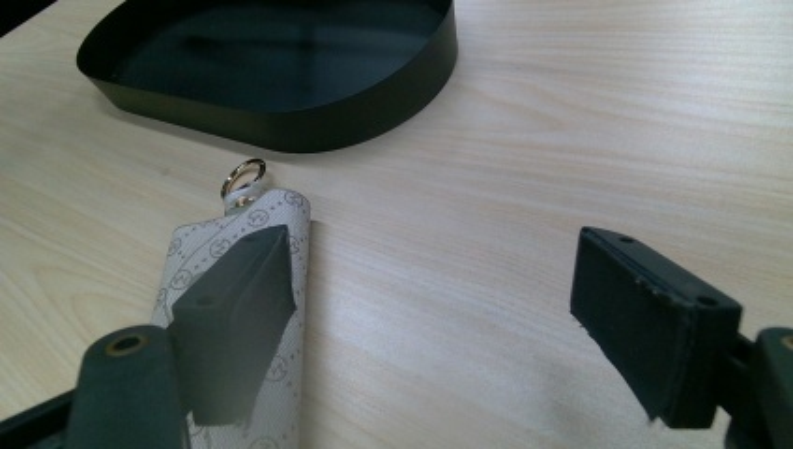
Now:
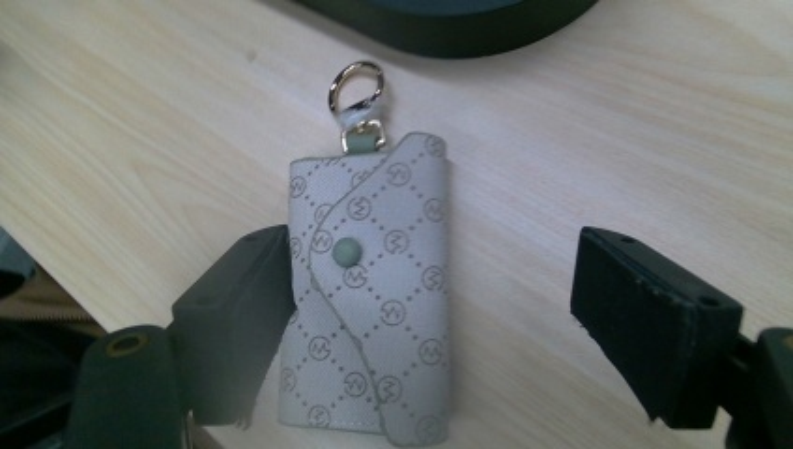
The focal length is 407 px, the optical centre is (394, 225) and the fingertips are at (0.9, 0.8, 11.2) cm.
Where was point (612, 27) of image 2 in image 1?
[441, 116]
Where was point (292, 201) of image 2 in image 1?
[168, 259]
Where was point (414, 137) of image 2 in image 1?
[274, 191]
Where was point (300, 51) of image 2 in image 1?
[205, 162]
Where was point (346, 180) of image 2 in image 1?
[216, 233]
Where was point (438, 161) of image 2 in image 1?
[297, 210]
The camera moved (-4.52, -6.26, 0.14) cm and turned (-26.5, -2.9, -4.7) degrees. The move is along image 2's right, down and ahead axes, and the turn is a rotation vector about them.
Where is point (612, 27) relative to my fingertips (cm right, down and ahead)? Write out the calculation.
Match in image 1: (441, 116)
Lens distortion: small
Without the rotation = (441, 116) rotated by (26.5, 2.9, 4.7) degrees = (500, -130)
Shift in y = -130 - 27 = -157 px
Pixels from centre = -130 - 225 = -355 px
Depth = (focal length · move down - pixels from centre · move ahead) / shift = (407 · (-6.26) - (-355) · 0.14) / (-157) = (-2547.82 - (-49.7)) / (-157) = -2498.12 / (-157) = 15.9 cm
Right of the camera = (x - centre x) · depth / focal length = (612 - 394) · 15.9 / 407 = 8.5 cm
Down from the camera = (y - centre y) · depth / focal length = (27 - 225) · 15.9 / 407 = -7.7 cm
Offset = (right, down, depth) - fingertips = (8.5, -7.7, 15.9) - (0.9, 0.8, 11.2) = (7.6, -8.5, 4.7) cm
Between the fingers? no
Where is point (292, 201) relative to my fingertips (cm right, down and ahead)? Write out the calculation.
Match in image 1: (168, 259)
Lens distortion: small
Without the rotation = (168, 259) rotated by (26.5, 2.9, 4.7) degrees = (183, 45)
Shift in y = 45 - 201 = -156 px
Pixels from centre = 45 - 225 = -180 px
Depth = (focal length · move down - pixels from centre · move ahead) / shift = (407 · (-6.26) - (-180) · 0.14) / (-156) = (-2547.82 - (-25.2)) / (-156) = -2522.62 / (-156) = 16.2 cm
Right of the camera = (x - centre x) · depth / focal length = (292 - 394) · 16.2 / 407 = -4.1 cm
Down from the camera = (y - centre y) · depth / focal length = (201 - 225) · 16.2 / 407 = -1.0 cm
Offset = (right, down, depth) - fingertips = (-4.1, -1.0, 16.2) - (0.9, 0.8, 11.2) = (-5.0, -1.8, 5.0) cm
Between the fingers? no
